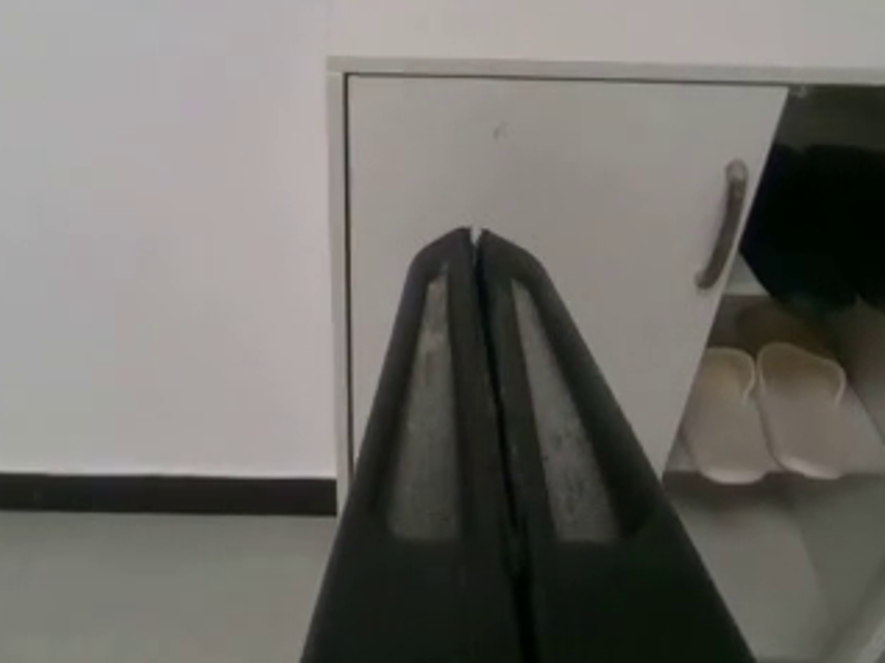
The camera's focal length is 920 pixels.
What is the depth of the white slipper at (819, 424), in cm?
94.1
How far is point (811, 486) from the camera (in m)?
1.037
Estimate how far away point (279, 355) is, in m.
1.055
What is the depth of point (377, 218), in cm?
57.0
